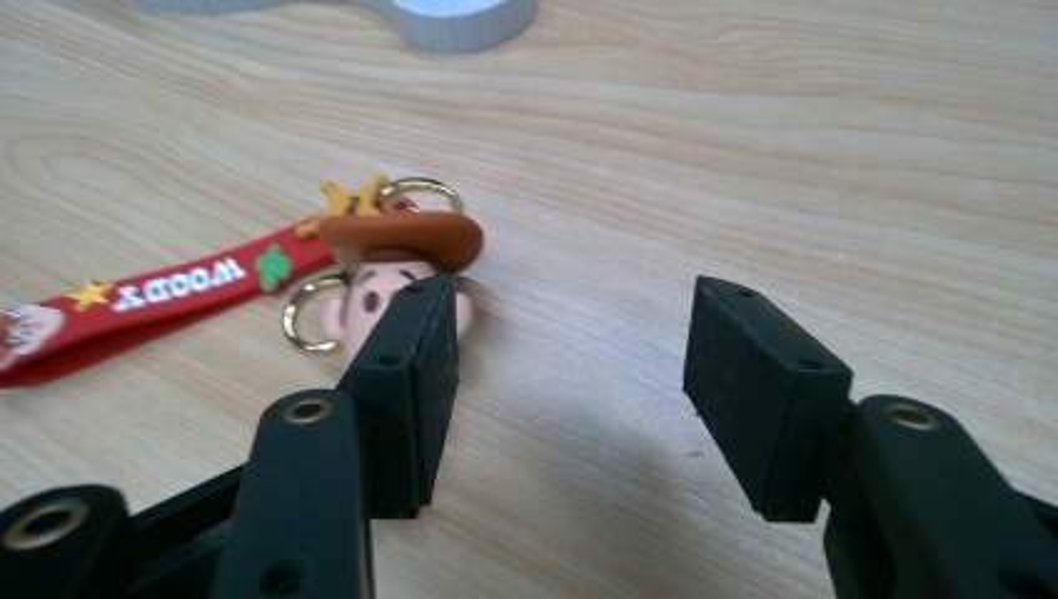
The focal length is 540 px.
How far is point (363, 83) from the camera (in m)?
0.20
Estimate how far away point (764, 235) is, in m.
0.15
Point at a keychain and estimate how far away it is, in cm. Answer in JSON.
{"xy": [395, 243], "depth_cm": 12.6}
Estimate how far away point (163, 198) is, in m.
0.18
